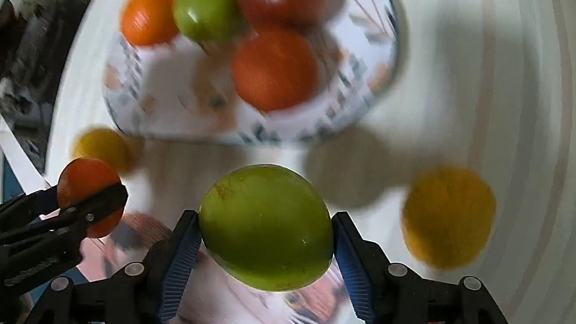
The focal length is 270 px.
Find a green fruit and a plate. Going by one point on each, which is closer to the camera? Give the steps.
Green fruit: pixel (265, 223), depth ≈ 9.7 cm
Plate: pixel (173, 91), depth ≈ 23.0 cm
Comparison: 9.7 < 23.0
Closer: green fruit
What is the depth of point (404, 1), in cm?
16.2
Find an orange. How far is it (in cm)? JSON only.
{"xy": [146, 16], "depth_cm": 19.7}
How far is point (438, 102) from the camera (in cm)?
15.1
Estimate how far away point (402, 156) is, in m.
0.159
